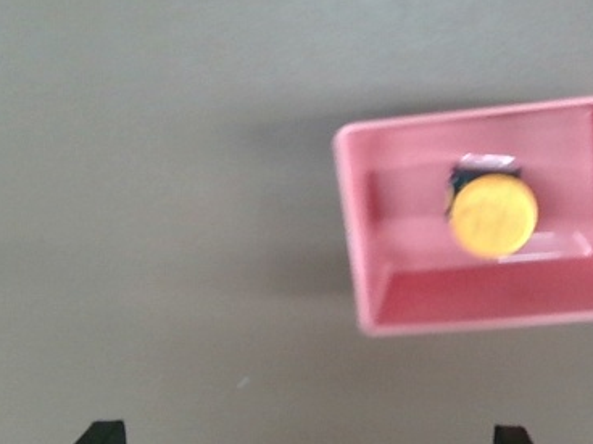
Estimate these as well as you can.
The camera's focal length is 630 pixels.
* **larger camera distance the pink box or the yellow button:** the pink box
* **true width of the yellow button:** 4cm
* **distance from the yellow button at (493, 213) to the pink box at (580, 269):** 10cm
